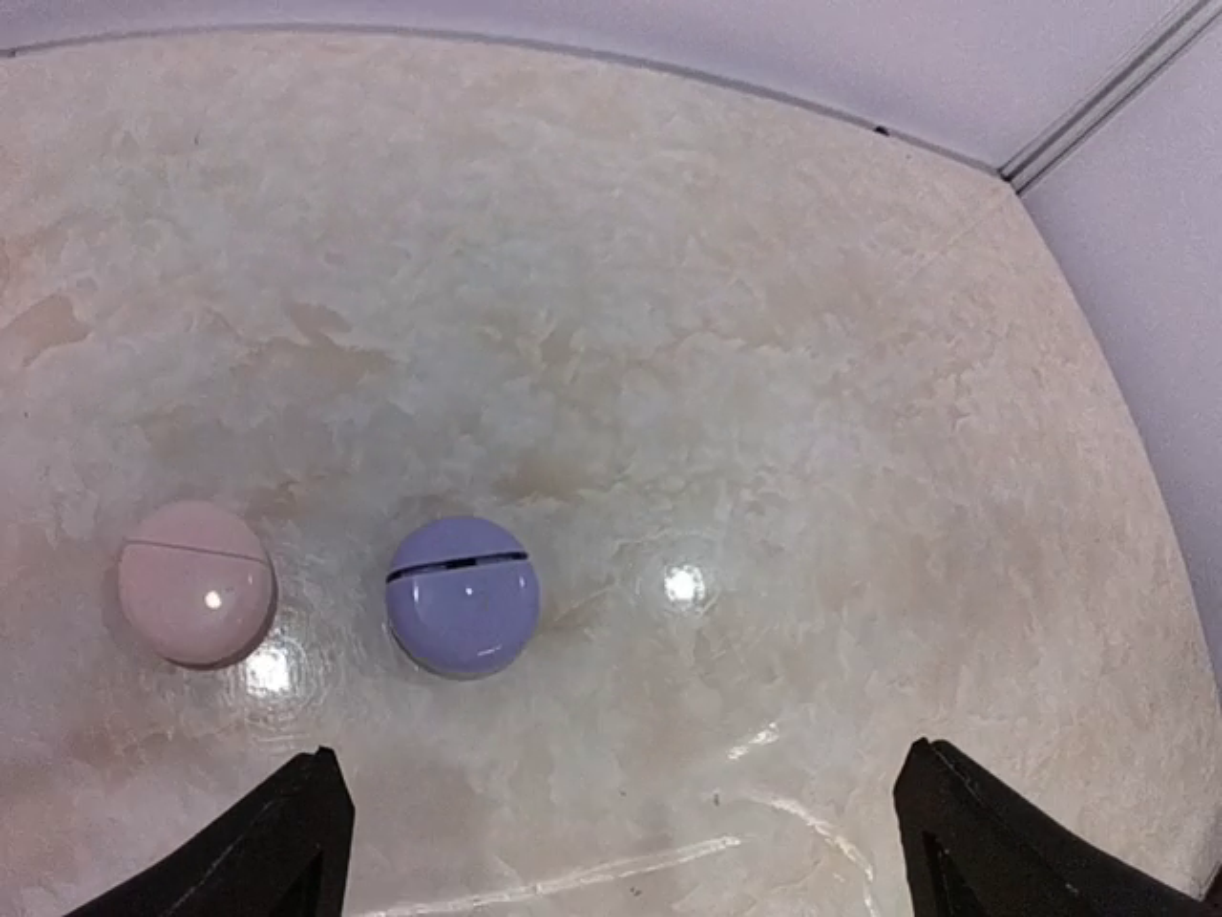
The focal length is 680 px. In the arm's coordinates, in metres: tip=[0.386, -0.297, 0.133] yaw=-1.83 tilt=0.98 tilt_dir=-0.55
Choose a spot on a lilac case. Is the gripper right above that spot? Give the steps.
Lilac case: at (461, 595)
Going straight down, the gripper lands at: (468, 781)
Gap right in the image ≈ -0.009 m
Gap up in the image ≈ 0.057 m
Image right, in the arm's axes = (cos(yaw), sin(yaw)) = (cos(-1.83), sin(-1.83)) = (-0.256, -0.967)
Image up, in the arm's axes = (-sin(yaw), cos(yaw)) = (0.967, -0.256)
Move = gap right × image right + gap up × image up = -0.009 × (-0.256, -0.967) + 0.057 × (0.967, -0.256) = (0.057, -0.006) m
New position = tip + move = (0.386, -0.297) + (0.057, -0.006) = (0.443, -0.303) m
Length of the move = √(0.057² + (-0.006)²) = 0.057 m
Lined up (within 0.02 m)? 0.057 ≥ 0.02, so no
